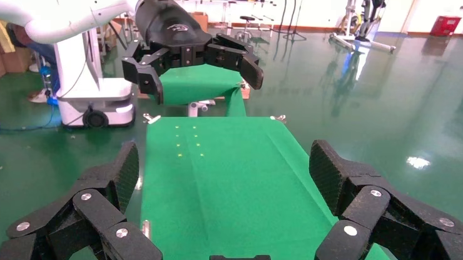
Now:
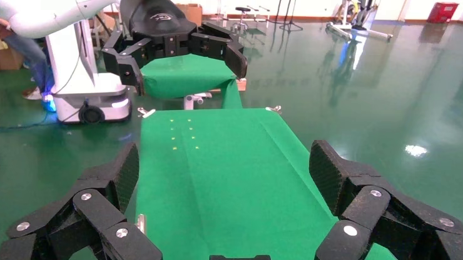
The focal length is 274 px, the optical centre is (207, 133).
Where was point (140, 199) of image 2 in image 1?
[145, 204]
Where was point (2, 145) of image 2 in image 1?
[6, 147]
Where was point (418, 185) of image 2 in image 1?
[420, 198]
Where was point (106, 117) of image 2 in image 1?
[110, 122]
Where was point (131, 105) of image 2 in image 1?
[135, 110]
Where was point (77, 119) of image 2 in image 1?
[81, 123]
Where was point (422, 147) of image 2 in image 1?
[425, 160]
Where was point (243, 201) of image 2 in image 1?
[248, 209]
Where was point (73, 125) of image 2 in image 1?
[77, 129]
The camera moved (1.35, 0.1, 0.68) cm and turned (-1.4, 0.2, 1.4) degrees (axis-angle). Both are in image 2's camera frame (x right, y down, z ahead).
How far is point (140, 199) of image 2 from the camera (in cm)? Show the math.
In image 1: (145, 204)
Lens distortion: small
Corrected for the turn = (145, 204) rotated by (1.4, -0.2, -1.4) degrees = (146, 198)
Shift in x = 146 - 140 = 6 px, too small to triangulate
Depth by eye ≈ 71.4 cm
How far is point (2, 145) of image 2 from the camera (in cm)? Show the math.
In image 1: (6, 147)
Lens distortion: small
Corrected for the turn = (6, 147) rotated by (1.4, -0.2, -1.4) degrees = (5, 145)
Shift in x = 5 - 2 = 3 px, too small to triangulate
Depth by eye ≈ 177.5 cm
